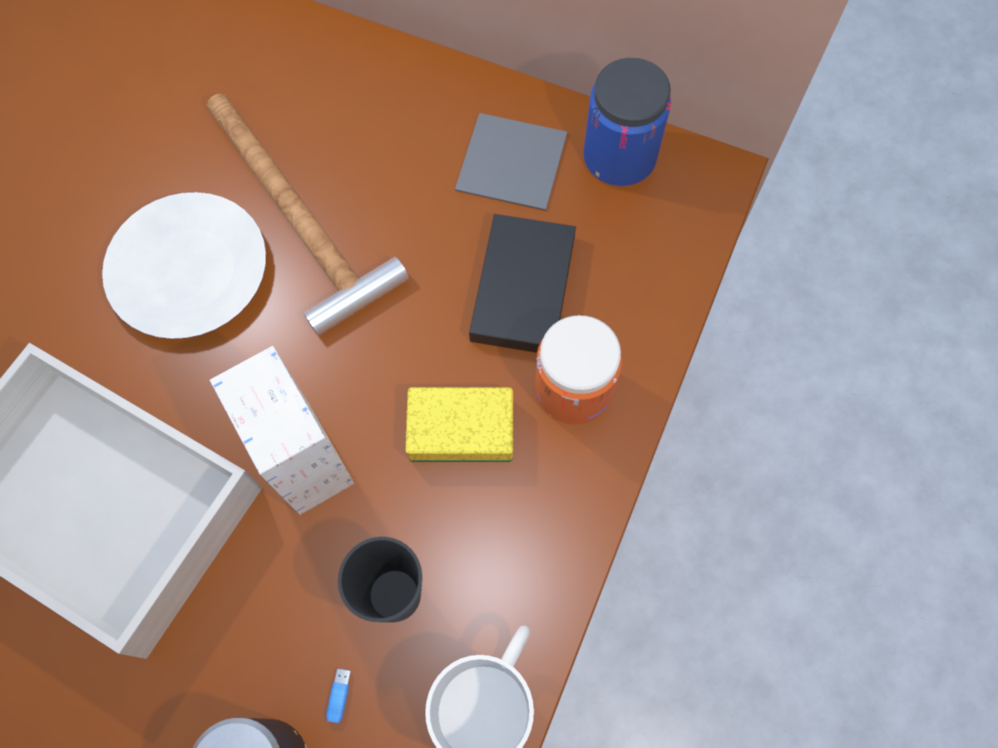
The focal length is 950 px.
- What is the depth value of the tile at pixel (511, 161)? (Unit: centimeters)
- ~103.6 cm
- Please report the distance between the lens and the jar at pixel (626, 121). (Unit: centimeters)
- ~91.9 cm
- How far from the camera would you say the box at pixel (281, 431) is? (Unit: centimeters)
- ~77.2 cm
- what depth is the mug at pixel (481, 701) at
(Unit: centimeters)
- ~84.1 cm
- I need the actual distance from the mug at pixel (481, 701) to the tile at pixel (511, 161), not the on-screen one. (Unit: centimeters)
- ~55.9 cm
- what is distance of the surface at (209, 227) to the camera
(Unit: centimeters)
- ~101.0 cm
